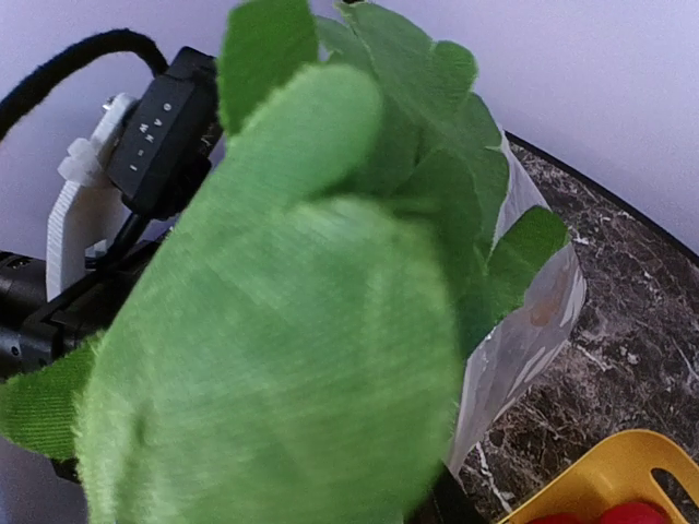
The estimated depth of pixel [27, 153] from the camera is 0.454 m.
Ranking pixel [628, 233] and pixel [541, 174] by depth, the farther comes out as pixel [541, 174].
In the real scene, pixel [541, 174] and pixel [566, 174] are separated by 0.038 m, point to point.
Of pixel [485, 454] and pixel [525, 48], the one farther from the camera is pixel [525, 48].
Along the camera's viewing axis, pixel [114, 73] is 0.478 m out.
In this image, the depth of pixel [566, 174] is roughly 0.454 m.
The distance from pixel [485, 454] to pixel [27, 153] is 0.768 m.
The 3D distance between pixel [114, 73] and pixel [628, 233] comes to 0.788 m.
